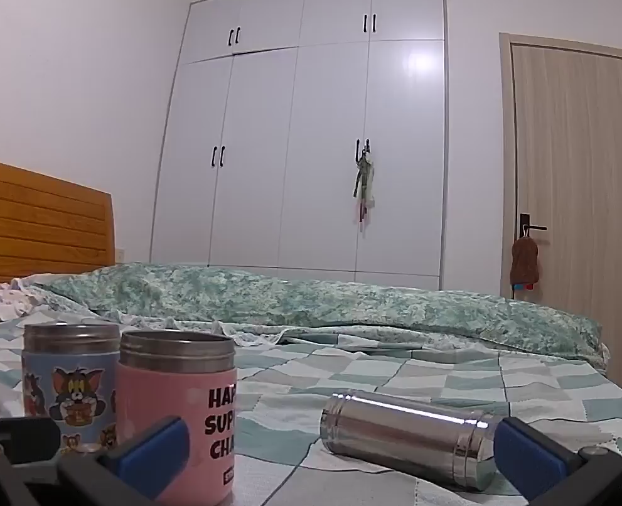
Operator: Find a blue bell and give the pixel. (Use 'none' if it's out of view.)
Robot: none
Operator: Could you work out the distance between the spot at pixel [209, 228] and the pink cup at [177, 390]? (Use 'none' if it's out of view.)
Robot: ~2.5m
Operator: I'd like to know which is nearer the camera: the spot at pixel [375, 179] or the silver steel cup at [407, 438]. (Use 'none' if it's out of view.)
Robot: the silver steel cup at [407, 438]
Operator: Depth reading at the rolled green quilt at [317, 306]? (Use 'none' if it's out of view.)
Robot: ~1.2m
